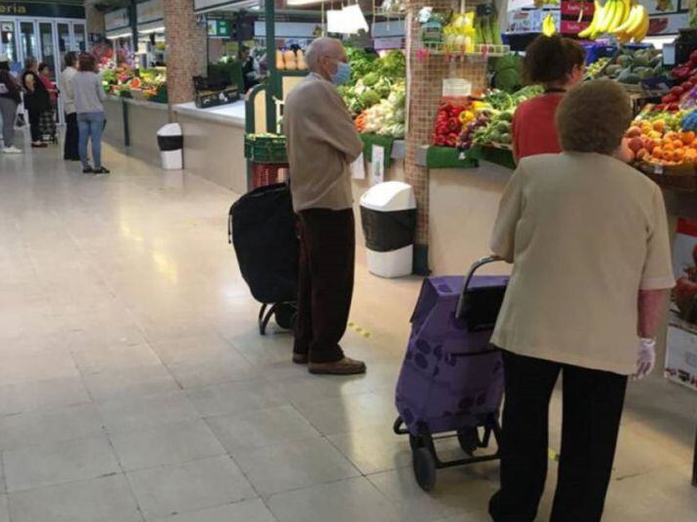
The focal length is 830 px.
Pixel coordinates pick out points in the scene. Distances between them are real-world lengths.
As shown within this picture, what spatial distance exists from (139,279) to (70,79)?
264 inches

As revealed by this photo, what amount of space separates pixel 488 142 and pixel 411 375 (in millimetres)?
2290

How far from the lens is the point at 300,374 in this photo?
4.18 meters

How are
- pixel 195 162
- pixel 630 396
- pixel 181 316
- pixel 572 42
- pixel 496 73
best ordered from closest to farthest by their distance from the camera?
pixel 572 42, pixel 630 396, pixel 181 316, pixel 496 73, pixel 195 162

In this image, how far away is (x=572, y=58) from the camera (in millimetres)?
3159

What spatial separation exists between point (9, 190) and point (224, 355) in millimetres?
6656

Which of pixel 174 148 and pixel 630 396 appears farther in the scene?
pixel 174 148

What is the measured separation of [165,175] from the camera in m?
11.4

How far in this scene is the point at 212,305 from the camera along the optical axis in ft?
17.6

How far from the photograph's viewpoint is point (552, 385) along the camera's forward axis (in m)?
2.48

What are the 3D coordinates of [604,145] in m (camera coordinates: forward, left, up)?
(2.26, -0.71, 0.32)

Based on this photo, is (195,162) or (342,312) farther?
(195,162)

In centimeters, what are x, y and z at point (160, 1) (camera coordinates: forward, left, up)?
(1341, 301, 416)

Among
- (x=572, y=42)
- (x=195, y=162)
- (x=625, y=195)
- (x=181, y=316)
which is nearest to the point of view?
(x=625, y=195)

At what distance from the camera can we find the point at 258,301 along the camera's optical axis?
16.1 feet

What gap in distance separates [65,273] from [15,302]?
0.73 metres

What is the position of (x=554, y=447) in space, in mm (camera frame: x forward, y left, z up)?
(3364, -843, -762)

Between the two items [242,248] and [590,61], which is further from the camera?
[590,61]

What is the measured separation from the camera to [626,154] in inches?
107

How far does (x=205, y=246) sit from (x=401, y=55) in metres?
2.53

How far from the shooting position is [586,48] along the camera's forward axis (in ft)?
23.2

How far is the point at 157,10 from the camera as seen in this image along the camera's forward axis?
13.7 m

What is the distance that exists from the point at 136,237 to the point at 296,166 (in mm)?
3797
